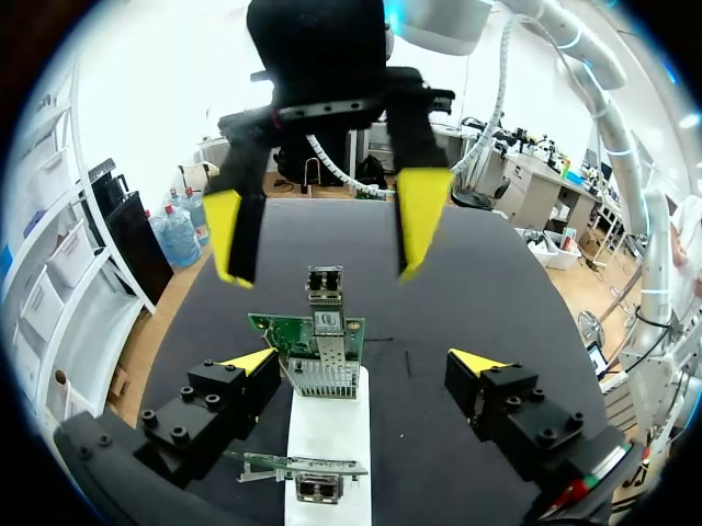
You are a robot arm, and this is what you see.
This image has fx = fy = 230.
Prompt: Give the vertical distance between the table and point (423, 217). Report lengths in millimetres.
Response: 204 mm

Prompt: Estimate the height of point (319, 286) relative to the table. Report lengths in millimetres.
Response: 172 mm

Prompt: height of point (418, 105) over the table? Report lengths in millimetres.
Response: 250 mm

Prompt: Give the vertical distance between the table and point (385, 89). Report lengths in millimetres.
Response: 257 mm

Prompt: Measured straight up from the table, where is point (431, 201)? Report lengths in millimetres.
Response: 210 mm

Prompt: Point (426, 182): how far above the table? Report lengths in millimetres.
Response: 217 mm

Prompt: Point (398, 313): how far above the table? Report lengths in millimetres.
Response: 0 mm

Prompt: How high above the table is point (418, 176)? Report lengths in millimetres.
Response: 218 mm

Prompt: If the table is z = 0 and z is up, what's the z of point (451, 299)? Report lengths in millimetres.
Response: 0 mm

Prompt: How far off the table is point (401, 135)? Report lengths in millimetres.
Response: 234 mm

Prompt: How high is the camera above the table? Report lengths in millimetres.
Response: 252 mm

